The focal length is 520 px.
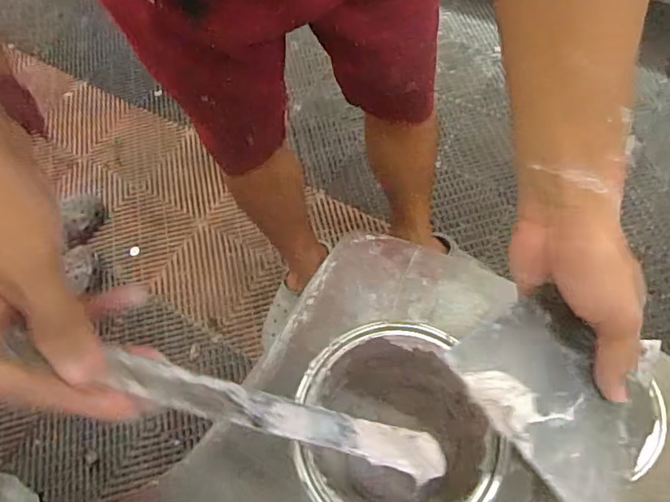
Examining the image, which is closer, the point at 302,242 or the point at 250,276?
the point at 302,242

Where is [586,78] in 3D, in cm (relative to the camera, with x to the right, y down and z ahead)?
(14.5, -10.0, 29.0)

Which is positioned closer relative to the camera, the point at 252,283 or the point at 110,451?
the point at 110,451

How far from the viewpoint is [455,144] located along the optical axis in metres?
1.27

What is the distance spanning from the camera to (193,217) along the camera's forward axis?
1.24 metres

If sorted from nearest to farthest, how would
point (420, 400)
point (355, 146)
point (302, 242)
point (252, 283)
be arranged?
point (420, 400)
point (302, 242)
point (252, 283)
point (355, 146)

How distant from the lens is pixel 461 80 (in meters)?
1.36

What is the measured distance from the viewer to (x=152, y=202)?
1.26 m

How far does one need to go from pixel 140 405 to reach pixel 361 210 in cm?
97.7

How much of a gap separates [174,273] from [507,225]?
2.437 ft

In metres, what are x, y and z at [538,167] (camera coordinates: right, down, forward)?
(0.131, -0.054, 0.328)

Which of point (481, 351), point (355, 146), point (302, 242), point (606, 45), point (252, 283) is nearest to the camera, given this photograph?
point (606, 45)

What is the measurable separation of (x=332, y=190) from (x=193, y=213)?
337 millimetres

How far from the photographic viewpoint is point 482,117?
129.6 cm

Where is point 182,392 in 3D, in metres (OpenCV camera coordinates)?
(-0.083, 0.076, 0.290)

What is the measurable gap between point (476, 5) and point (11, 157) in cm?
145.5

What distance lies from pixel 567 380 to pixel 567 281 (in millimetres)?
68

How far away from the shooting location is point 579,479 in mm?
332

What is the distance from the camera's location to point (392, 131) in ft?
2.67

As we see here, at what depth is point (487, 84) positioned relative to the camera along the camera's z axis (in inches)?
53.42

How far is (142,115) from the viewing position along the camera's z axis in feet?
4.58

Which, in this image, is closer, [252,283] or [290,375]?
[290,375]

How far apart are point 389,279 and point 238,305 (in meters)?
0.57
